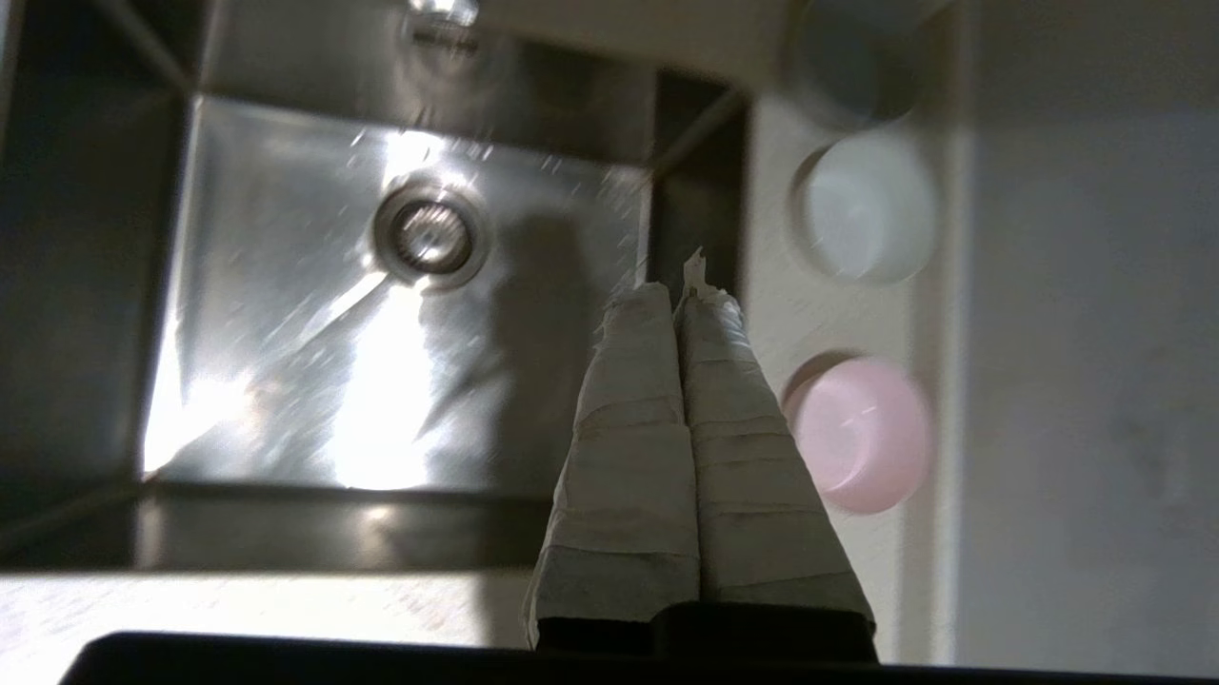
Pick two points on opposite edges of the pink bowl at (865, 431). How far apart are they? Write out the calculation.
Actual span ≈ 12.5 cm
Endpoints: (834, 360), (897, 504)
Span in the image = √((897 - 834)² + (504 - 360)²) = 157 px
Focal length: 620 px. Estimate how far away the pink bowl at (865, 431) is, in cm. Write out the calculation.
Distance from the camera = focal length × actual span / span in the image = 620 × 12.5 / 157 = 49.4 cm
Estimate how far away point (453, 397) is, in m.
0.628
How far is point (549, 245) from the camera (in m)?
0.667
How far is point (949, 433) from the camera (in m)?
0.491
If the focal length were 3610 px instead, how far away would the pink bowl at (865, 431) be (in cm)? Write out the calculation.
Distance from the camera = focal length × actual span / span in the image = 3610 × 12.5 / 157 = 287.4 cm
